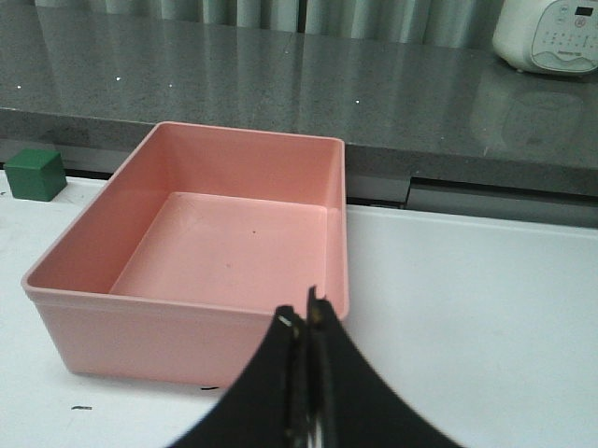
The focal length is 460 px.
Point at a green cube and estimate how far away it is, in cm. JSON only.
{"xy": [35, 176], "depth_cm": 58.1}
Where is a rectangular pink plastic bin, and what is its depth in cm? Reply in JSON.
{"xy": [215, 229], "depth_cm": 57.0}
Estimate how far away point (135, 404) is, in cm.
37.3
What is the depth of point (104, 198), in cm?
44.4
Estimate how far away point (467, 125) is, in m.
0.682
